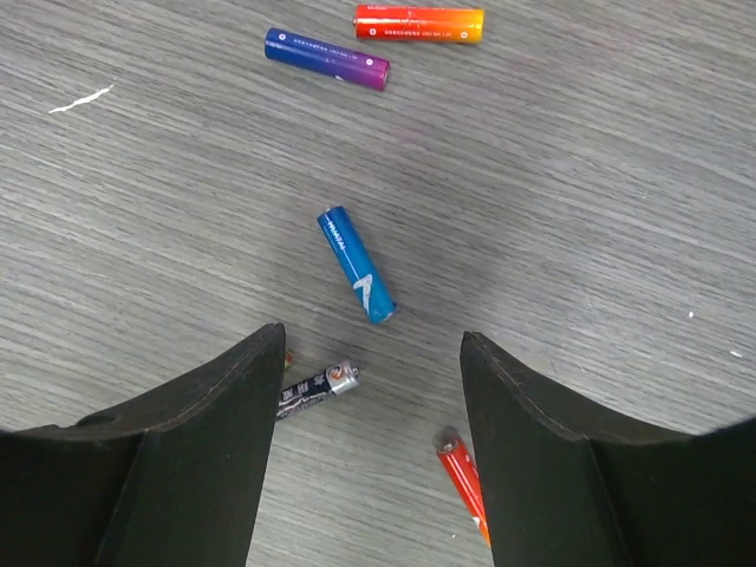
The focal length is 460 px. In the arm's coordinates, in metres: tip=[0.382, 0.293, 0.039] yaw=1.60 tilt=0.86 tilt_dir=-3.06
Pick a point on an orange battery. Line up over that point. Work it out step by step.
Orange battery: at (376, 23)
Going straight down, the gripper lands at: (375, 331)
Gap right in the image ≈ 0.001 m
Gap up in the image ≈ 0.105 m
Image right, in the arm's axes = (cos(yaw), sin(yaw)) = (cos(1.60), sin(1.60)) = (-0.029, 1.000)
Image up, in the arm's axes = (-sin(yaw), cos(yaw)) = (-1.000, -0.029)
Move = gap right × image right + gap up × image up = 0.001 × (-0.029, 1.000) + 0.105 × (-1.000, -0.029) = (-0.105, -0.002) m
Target = tip + move = (0.382, 0.293) + (-0.105, -0.002) = (0.277, 0.291) m
Distance to move = √((-0.105)² + (-0.002)²) = 0.105 m
Lined up before moving (within 0.02 m)? 0.105 ≥ 0.02, so no
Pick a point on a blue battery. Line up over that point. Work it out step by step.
Blue battery: at (369, 286)
Going straight down, the gripper lands at: (375, 331)
Gap right in the image ≈ -0.002 m
Gap up in the image ≈ 0.016 m
Image right, in the arm's axes = (cos(yaw), sin(yaw)) = (cos(1.60), sin(1.60)) = (-0.029, 1.000)
Image up, in the arm's axes = (-sin(yaw), cos(yaw)) = (-1.000, -0.029)
Move = gap right × image right + gap up × image up = -0.002 × (-0.029, 1.000) + 0.016 × (-1.000, -0.029) = (-0.016, -0.002) m
Target = tip + move = (0.382, 0.293) + (-0.016, -0.002) = (0.366, 0.291) m
Distance to move = √((-0.016)² + (-0.002)²) = 0.016 m
Lined up before moving (within 0.02 m)? 0.016 < 0.02, so yes
